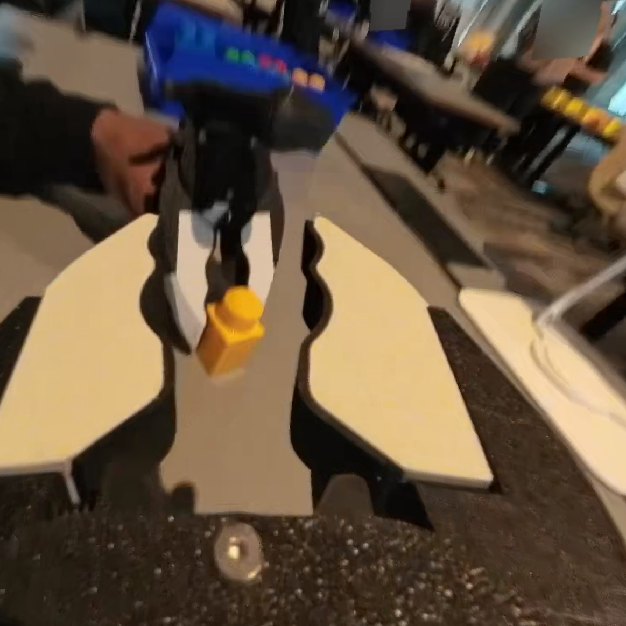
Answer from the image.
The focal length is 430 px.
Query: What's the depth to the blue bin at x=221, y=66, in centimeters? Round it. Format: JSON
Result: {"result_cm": 51}
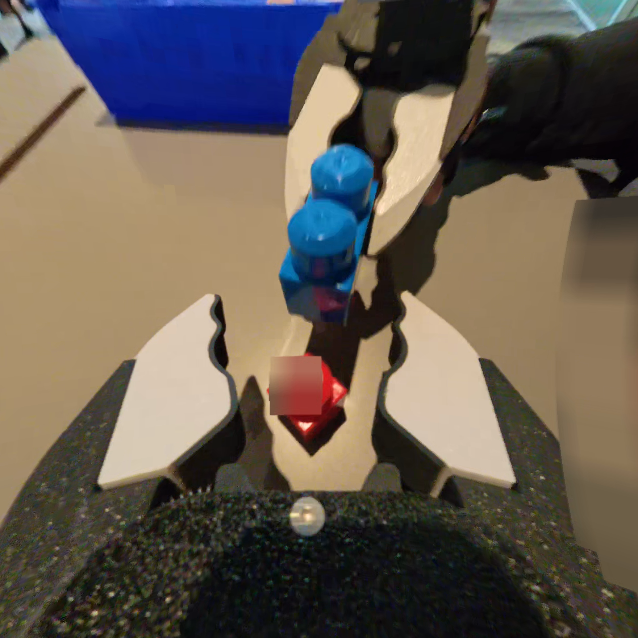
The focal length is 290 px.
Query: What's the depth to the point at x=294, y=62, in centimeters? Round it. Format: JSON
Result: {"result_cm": 28}
